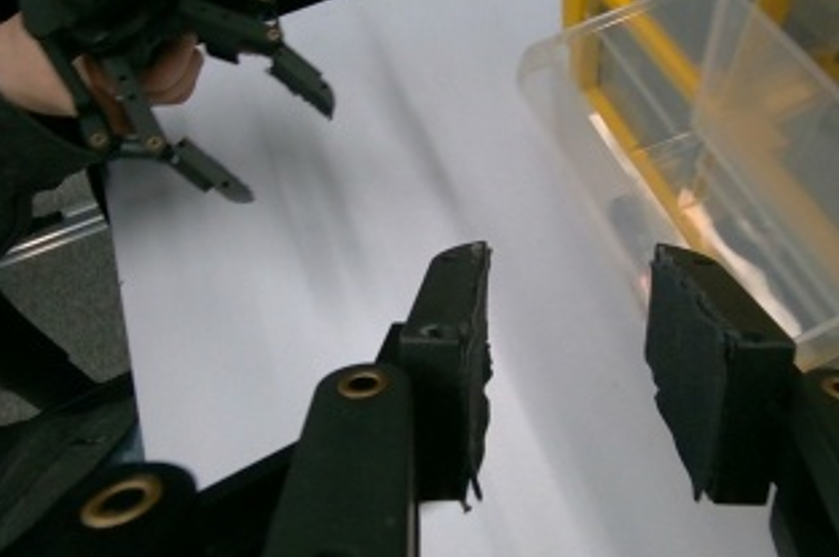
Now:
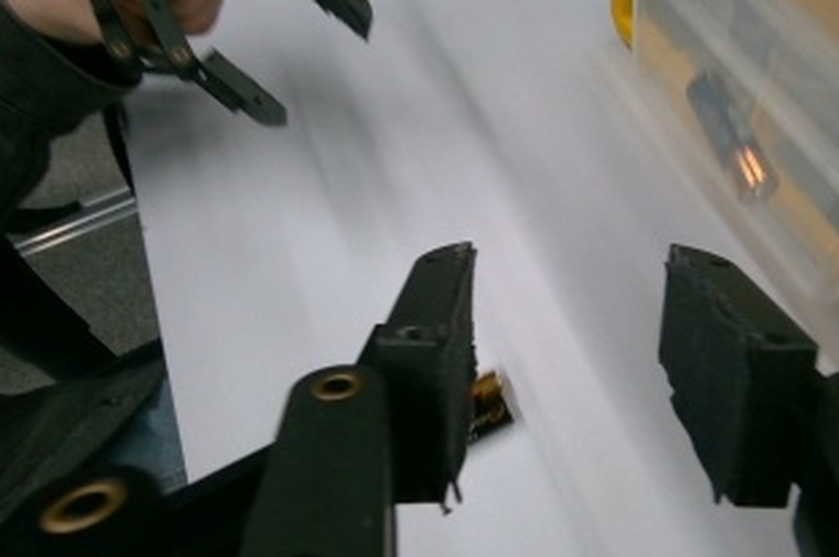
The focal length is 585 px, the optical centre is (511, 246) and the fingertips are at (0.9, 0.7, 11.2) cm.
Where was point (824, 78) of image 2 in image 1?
[741, 190]
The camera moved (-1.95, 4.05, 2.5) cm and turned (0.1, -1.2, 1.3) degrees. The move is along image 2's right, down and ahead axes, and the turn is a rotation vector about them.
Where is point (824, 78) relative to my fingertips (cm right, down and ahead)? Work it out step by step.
In image 1: (741, 190)
Lens distortion: small
Without the rotation = (741, 190) rotated by (-0.1, 1.2, -1.3) degrees = (754, 185)
Shift in y = 185 − 78 = 107 px
Pixels from centre = 185 − 246 = -61 px
Depth = (focal length × move down − pixels from centre × move ahead) ÷ shift = (585 × 4.05 − (-61) × 2.5) ÷ 107 = (2369.25 − (-152.5)) ÷ 107 = 2521.75 ÷ 107 = 23.6 cm
Right of the camera = (x − centre x) × depth ÷ focal length = (824 − 511) × 23.6 ÷ 585 = 12.6 cm
Down from the camera = (y − centre y) × depth ÷ focal length = (78 − 246) × 23.6 ÷ 585 = -6.8 cm
From the fingertips = (right, down, depth) − fingertips = (12.6, -6.8, 23.6) − (0.9, 0.7, 11.2) = (11.7, -7.5, 12.4) cm
Between the fingers? no
